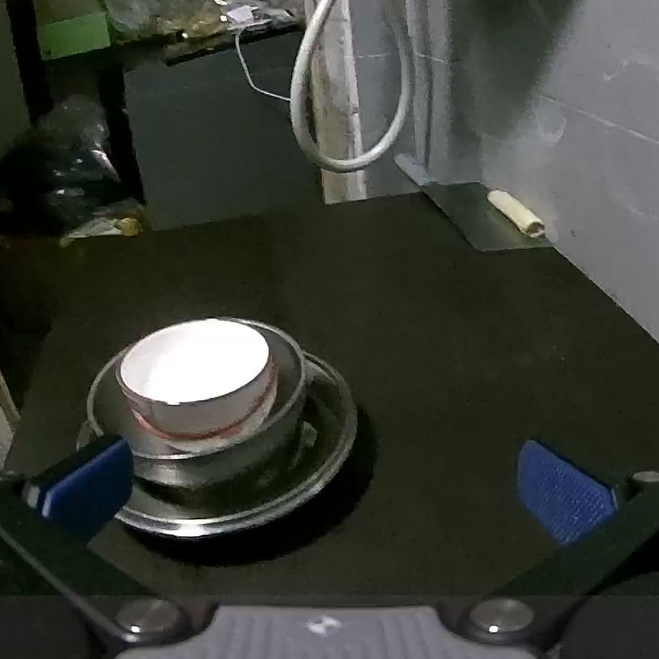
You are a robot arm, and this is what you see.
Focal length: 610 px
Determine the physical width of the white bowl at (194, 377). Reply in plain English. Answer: Probably around 8.0 cm.
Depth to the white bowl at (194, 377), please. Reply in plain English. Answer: Approximately 31.4 cm.
